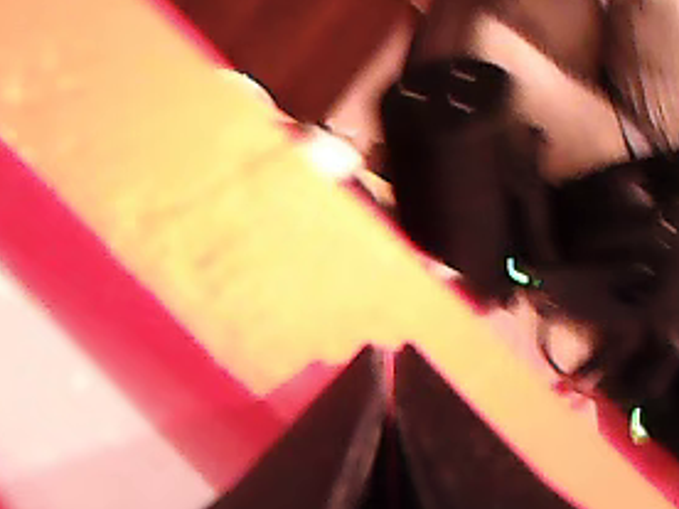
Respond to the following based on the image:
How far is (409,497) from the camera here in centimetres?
11.2

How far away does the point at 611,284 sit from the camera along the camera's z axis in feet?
1.60

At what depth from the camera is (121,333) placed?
0.13 metres

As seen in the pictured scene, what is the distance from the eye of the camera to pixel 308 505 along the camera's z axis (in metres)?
0.10

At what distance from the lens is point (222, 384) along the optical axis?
0.13 m

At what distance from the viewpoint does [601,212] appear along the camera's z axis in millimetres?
479

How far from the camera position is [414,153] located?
463mm

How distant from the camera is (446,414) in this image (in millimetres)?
112

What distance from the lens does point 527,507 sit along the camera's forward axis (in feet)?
0.31
